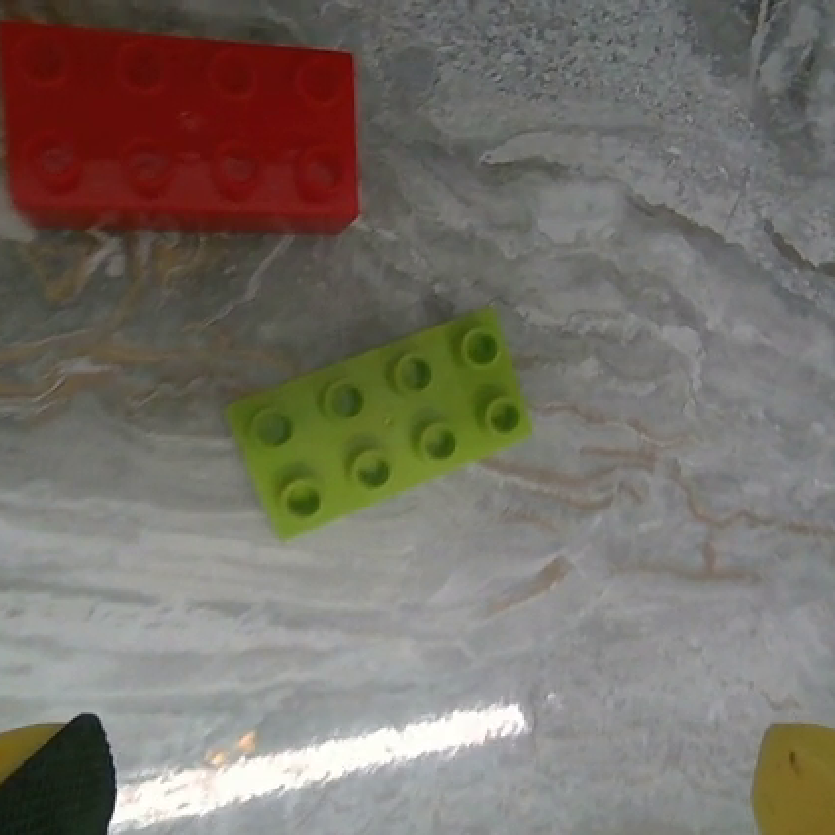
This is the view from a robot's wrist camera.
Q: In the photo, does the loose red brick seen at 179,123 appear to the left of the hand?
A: yes
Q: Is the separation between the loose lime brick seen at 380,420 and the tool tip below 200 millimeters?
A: yes
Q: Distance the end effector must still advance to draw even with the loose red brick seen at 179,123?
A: 9 centimeters
